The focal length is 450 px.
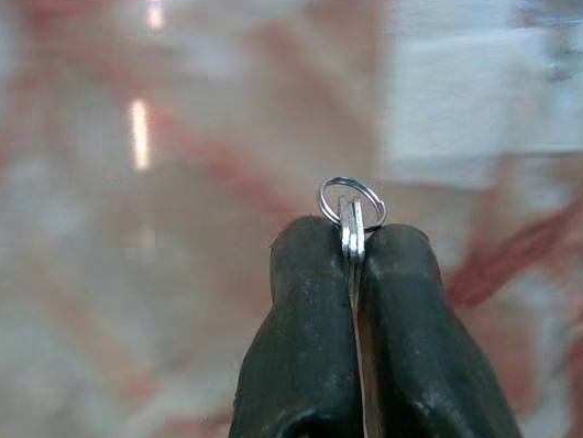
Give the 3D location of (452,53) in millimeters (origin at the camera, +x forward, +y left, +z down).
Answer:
(122, -45, -46)

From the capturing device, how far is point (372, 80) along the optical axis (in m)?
0.131

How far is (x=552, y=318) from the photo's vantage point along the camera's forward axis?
0.142m

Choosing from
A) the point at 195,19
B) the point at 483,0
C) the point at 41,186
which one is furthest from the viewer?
the point at 41,186

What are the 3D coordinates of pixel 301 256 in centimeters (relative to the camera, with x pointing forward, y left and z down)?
(8.0, -0.2, 0.7)

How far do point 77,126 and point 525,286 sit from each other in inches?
6.57

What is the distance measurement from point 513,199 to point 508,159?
0.013 m

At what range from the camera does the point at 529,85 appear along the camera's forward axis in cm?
11.9

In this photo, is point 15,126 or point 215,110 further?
point 15,126

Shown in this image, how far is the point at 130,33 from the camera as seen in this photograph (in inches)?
5.89

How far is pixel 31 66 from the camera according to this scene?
0.165 m

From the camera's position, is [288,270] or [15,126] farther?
[15,126]

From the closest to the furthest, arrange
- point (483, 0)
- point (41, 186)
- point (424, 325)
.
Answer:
point (424, 325)
point (483, 0)
point (41, 186)

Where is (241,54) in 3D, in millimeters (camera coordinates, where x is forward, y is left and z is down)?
(142, 16, -51)

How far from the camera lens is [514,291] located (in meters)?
0.143

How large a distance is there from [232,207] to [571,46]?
0.373ft

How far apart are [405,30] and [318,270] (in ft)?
0.271

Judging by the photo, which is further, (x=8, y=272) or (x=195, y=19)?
(x=8, y=272)

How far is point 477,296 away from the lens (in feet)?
0.483

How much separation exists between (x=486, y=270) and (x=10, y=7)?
0.184m

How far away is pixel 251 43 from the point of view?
0.140 meters

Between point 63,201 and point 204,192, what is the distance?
63 mm

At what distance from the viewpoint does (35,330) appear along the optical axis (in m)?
0.216
